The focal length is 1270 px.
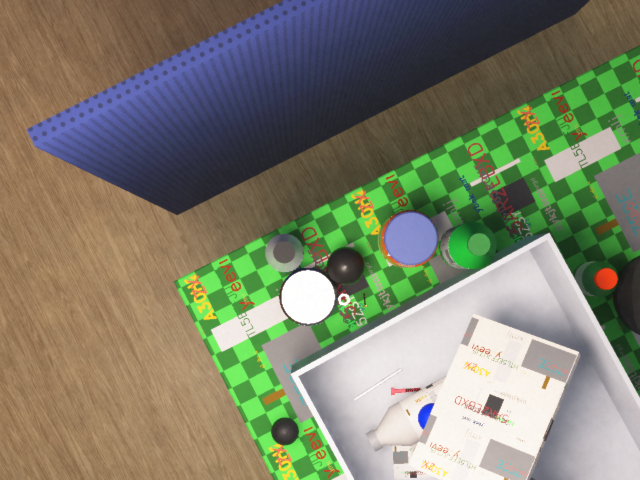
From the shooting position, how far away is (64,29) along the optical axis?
9.227 ft

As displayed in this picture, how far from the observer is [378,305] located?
1.890 m

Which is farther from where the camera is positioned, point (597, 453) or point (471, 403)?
point (597, 453)

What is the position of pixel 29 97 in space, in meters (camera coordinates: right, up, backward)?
(-0.643, 0.315, -2.807)

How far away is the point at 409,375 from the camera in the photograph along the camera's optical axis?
188.5cm

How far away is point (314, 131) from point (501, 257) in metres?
0.840

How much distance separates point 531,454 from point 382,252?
362 mm

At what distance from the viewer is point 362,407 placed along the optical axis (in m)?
1.882

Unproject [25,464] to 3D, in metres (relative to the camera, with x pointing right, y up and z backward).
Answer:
(-0.646, -0.493, -2.785)

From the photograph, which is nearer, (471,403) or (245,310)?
(471,403)

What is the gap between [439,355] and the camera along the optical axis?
1886 mm

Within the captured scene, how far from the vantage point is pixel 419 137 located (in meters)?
2.818

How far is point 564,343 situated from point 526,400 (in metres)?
0.195

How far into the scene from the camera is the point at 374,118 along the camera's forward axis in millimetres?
2818

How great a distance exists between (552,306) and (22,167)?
1380 mm

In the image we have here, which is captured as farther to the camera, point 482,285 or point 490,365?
point 482,285

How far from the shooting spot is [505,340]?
1763mm

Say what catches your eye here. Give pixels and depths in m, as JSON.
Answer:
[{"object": "bottle", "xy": [596, 278], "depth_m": 1.787}]
